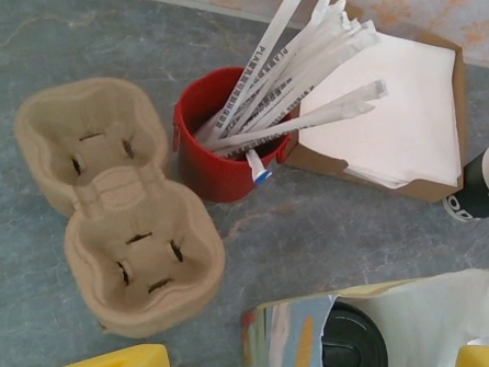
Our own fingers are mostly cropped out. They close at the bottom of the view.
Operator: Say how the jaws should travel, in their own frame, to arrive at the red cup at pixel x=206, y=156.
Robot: Left: 8.9 centimeters; down: 4.8 centimeters; forward: 27.3 centimeters.
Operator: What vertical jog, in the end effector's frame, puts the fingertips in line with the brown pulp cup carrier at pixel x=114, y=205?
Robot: Down: 7.2 centimeters.
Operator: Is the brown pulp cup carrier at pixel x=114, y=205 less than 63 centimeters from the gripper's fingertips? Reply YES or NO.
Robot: YES.
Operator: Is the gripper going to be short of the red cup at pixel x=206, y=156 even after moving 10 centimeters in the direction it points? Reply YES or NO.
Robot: YES.
